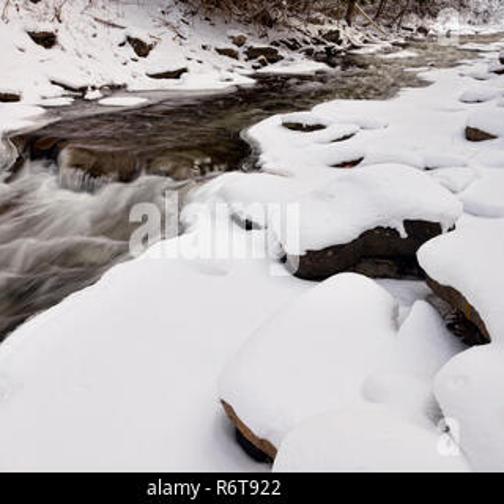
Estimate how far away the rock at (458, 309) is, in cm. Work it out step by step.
Opposite edges: (428, 276), (486, 343)
Real size: about 37.8 cm
Size in pixels = sqrt((486 - 428)^2 + (343 - 276)^2) = 89 px
Focal length: about 420 px
Distance = focal length * real size / size in pixels = 420 * 37.8 / 89 = 178.4 cm
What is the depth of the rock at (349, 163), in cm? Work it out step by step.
Opposite edges: (332, 166), (363, 159)
Real size: about 34.8 cm
Size in pixels = sqrt((363 - 332)^2 + (166 - 159)^2) = 32 px
Distance = focal length * real size / size in pixels = 420 * 34.8 / 32 = 456.7 cm
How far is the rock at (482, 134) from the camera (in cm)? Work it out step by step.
Opposite edges: (464, 130), (496, 138)
Real size: about 38.1 cm
Size in pixels = sqrt((496 - 464)^2 + (138 - 130)^2) = 33 px
Distance = focal length * real size / size in pixels = 420 * 38.1 / 33 = 484.9 cm
